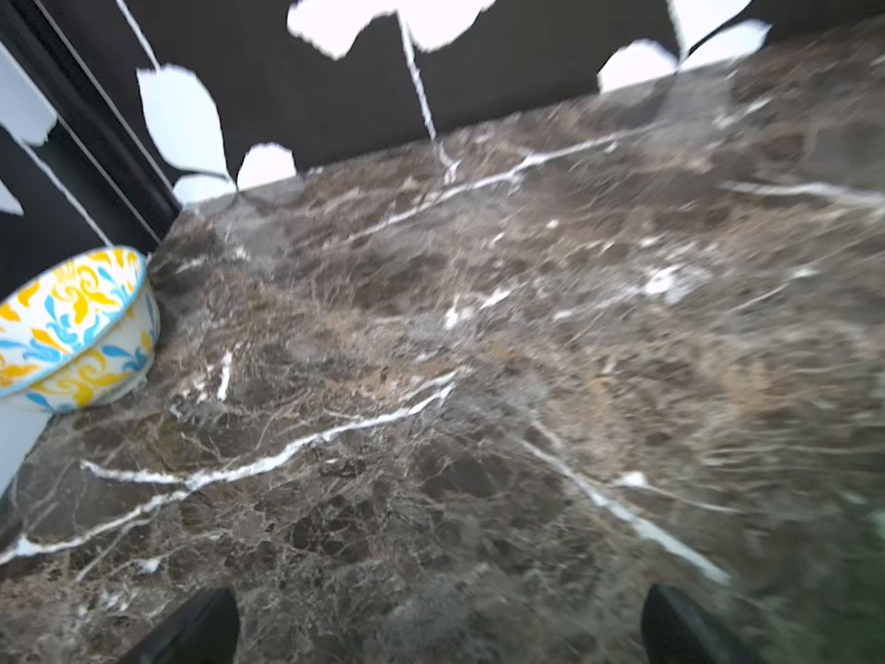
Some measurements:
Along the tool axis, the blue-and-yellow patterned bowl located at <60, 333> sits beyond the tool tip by 21.9 cm.
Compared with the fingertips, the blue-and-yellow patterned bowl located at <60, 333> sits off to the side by 27.3 cm left.
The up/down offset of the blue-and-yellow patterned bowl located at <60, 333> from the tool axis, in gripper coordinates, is 2.8 cm down.
